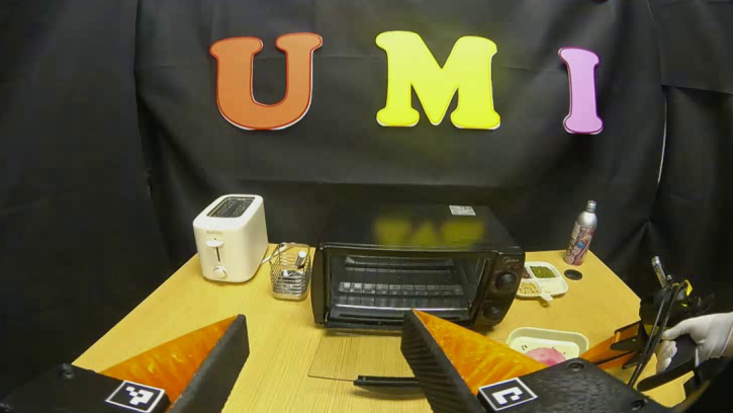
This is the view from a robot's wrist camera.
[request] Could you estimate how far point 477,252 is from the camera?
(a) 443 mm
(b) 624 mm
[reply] a
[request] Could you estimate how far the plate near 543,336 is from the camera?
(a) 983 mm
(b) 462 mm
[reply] b
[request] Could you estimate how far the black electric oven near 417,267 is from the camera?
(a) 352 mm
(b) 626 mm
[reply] b
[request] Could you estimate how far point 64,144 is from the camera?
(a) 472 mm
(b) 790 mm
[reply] a
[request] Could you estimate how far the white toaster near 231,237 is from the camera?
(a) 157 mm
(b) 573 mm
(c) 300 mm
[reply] b
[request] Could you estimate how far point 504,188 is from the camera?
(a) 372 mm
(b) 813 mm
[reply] b
